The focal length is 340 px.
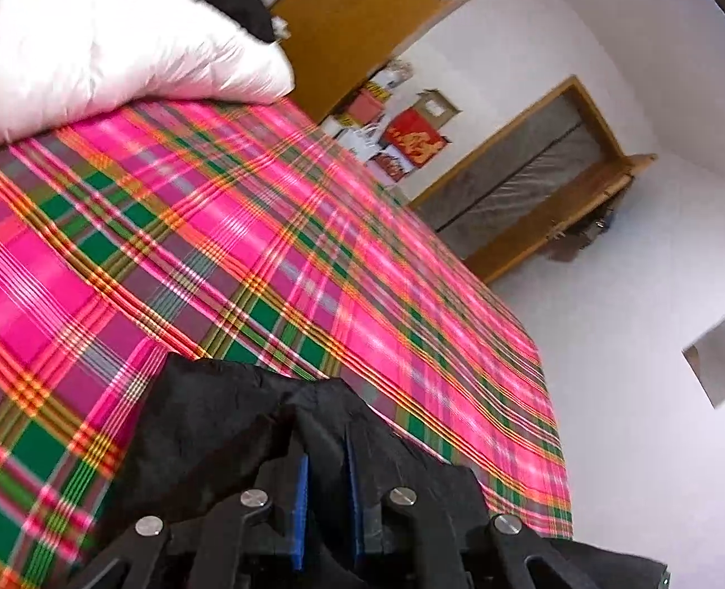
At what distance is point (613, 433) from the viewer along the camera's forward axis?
113.6cm

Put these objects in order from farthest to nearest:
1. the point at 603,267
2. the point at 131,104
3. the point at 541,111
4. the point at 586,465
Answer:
the point at 541,111
the point at 603,267
the point at 586,465
the point at 131,104

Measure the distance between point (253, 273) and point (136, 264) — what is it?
157 millimetres

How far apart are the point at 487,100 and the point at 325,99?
4.018 ft

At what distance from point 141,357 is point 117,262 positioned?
0.11 meters

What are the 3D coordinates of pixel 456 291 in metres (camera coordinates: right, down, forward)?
(0.287, -0.014, 1.022)

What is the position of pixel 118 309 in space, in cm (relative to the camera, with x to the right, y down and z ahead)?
(-23.0, 0.7, 26.7)

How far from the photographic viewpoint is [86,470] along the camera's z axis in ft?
0.54

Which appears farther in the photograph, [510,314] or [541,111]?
[541,111]

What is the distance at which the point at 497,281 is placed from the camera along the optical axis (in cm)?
286.7

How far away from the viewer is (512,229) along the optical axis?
284.1 cm

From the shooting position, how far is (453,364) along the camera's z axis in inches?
28.22

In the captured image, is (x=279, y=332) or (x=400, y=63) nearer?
(x=279, y=332)

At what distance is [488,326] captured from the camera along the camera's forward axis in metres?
1.04

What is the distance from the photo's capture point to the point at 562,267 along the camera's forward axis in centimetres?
227.3

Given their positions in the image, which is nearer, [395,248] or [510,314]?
[395,248]

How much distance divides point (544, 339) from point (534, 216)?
1.18 metres

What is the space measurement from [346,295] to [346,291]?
0.034ft

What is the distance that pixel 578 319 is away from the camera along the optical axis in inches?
71.26

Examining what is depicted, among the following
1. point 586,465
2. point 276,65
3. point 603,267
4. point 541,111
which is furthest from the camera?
point 541,111

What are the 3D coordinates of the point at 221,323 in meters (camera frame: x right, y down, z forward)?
(-0.152, 0.030, 0.349)

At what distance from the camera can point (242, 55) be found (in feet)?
1.98

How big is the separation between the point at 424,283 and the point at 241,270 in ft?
1.79
